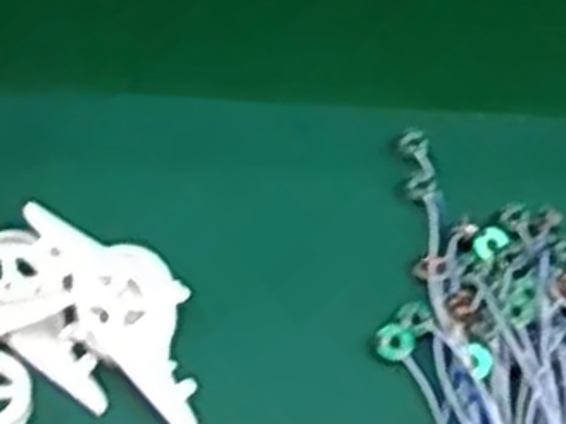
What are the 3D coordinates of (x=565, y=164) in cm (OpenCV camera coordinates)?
(15.3, -2.6, 63.6)

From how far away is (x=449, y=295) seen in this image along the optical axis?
56.8 cm

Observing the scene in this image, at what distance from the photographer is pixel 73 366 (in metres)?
0.53

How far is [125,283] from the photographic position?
545 millimetres

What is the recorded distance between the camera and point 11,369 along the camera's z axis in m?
0.51

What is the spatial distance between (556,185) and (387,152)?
92 millimetres

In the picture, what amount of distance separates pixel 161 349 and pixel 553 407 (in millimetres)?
183

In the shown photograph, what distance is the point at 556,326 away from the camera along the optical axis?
21.88 inches

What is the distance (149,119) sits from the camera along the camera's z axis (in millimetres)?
632

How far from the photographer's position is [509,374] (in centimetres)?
54.8

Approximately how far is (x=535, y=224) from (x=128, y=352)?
21.9 cm

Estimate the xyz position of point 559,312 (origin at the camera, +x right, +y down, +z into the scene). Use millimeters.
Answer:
(132, 48, 557)

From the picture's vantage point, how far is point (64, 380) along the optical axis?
525 mm

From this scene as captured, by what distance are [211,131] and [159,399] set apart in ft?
0.56

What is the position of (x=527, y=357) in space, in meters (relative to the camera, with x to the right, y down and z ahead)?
(0.115, 0.069, 0.551)

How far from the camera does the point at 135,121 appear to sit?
2.071 ft

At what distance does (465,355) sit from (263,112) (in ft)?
0.58
